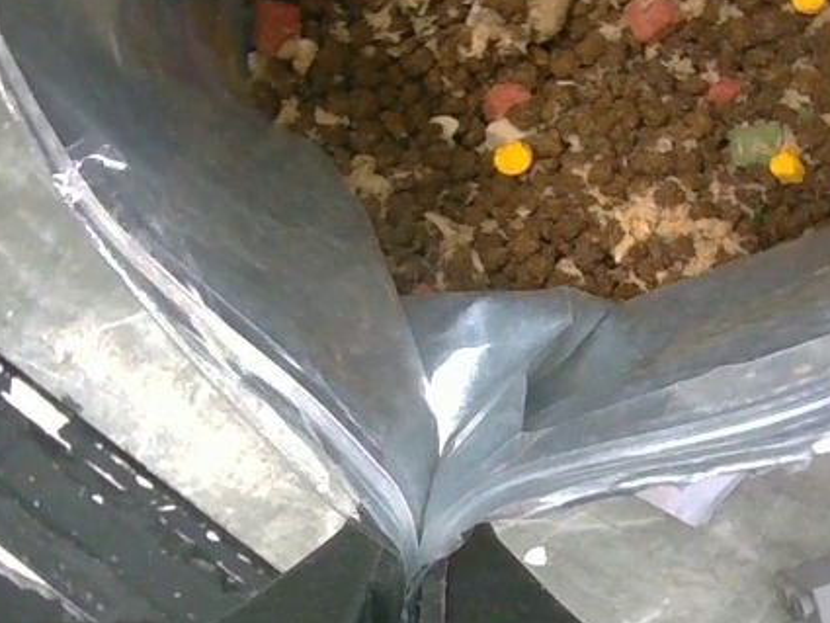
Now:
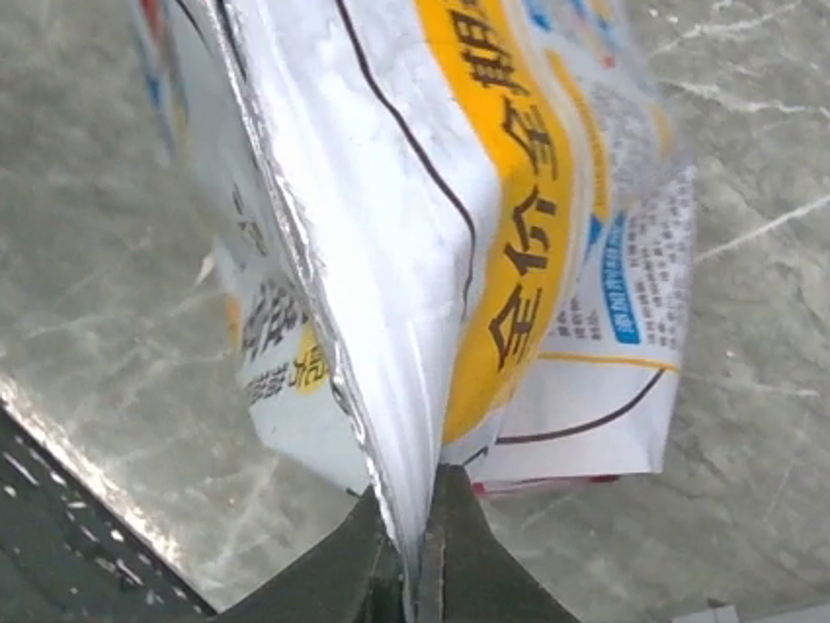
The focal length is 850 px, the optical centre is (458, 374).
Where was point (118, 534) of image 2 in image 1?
[213, 534]
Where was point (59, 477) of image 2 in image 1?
[145, 481]
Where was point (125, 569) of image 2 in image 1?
[226, 569]
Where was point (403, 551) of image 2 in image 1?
on the gripper
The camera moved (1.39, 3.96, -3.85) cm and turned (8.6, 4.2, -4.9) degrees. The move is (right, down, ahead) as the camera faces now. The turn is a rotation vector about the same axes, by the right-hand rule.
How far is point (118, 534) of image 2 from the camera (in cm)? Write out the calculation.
Same point in image 1: (213, 534)
Lens distortion: small
With the camera's turn undone = (213, 534) rotated by (-8.6, -4.2, 4.9) degrees = (113, 651)
Disparity in y = 651 − 534 = 117 px
Pixels from centre = 651 − 374 = 277 px
Depth = (focal length × move down − pixels from centre × move ahead) ÷ disparity = (850 × 3.96 − 277 × (-3.85)) ÷ 117 = (3366 − (-1066.45)) ÷ 117 = 4432.45 ÷ 117 = 37.9 cm
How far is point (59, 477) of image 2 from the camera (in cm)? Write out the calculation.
Same point in image 1: (145, 481)
Lens distortion: small
With the camera's turn undone = (145, 481) rotated by (-8.6, -4.2, 4.9) degrees = (47, 588)
Disparity in y = 588 − 477 = 111 px
Pixels from centre = 588 − 374 = 214 px
Depth = (focal length × move down − pixels from centre × move ahead) ÷ disparity = (850 × 3.96 − 214 × (-3.85)) ÷ 111 = (3366 − (-823.9)) ÷ 111 = 4189.9 ÷ 111 = 37.7 cm
